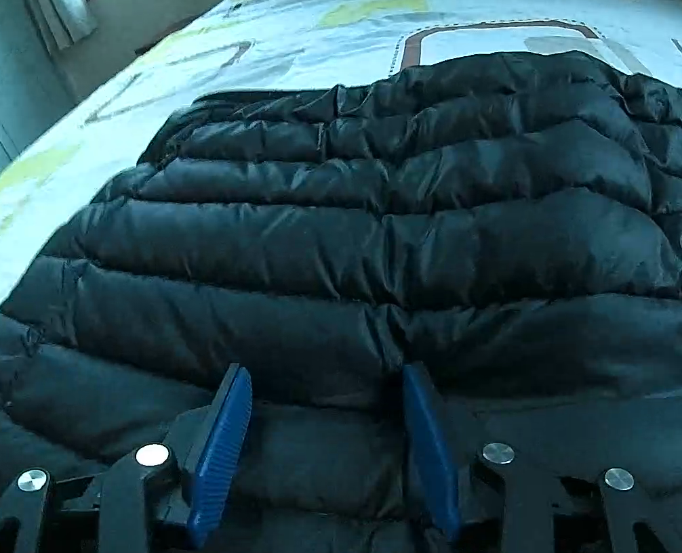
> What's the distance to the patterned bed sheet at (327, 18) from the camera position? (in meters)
~0.539 meters
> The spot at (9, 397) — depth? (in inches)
~4.5 inches
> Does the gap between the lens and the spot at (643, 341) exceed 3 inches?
yes
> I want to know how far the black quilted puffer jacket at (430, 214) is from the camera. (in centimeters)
~14.0 centimeters
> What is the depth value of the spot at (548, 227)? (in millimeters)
~121 millimeters
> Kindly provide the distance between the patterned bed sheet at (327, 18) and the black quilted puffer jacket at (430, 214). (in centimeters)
~54.2 centimeters
